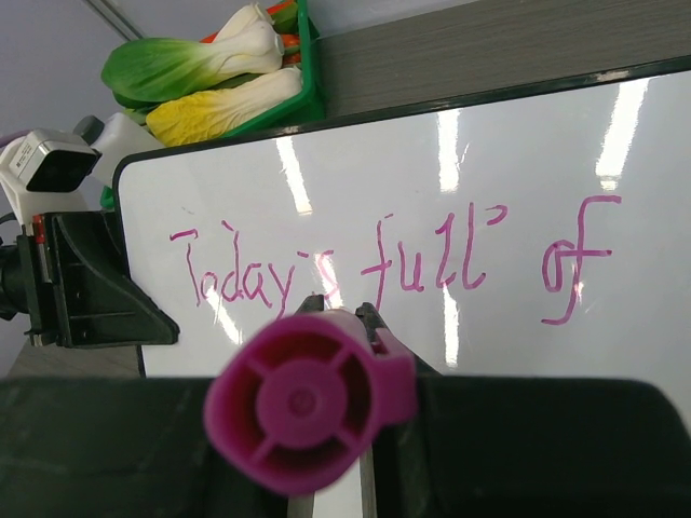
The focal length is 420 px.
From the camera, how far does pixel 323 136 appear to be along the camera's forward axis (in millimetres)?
236

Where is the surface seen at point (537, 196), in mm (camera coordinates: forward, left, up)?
(188, -85, 28)

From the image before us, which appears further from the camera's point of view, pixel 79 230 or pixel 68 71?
pixel 68 71

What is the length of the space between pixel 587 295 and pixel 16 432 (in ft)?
0.656

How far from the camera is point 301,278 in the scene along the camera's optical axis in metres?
0.255

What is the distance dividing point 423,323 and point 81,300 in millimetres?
252

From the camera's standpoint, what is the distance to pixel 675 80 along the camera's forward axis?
160 mm

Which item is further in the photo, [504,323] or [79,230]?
[79,230]

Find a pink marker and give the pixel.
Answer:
[308,400]

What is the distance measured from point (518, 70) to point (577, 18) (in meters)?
0.077

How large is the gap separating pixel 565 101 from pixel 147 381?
0.196m

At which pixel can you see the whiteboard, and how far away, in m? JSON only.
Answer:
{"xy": [432, 151], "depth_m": 0.208}

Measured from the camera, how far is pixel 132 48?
534 mm

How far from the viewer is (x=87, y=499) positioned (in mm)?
29

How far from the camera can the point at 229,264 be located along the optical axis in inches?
11.03

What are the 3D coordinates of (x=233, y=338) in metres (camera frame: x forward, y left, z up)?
(0.287, 0.077, -0.054)

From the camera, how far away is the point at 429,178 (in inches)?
8.30

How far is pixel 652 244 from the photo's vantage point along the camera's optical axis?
6.69 inches

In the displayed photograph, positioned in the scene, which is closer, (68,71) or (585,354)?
(585,354)
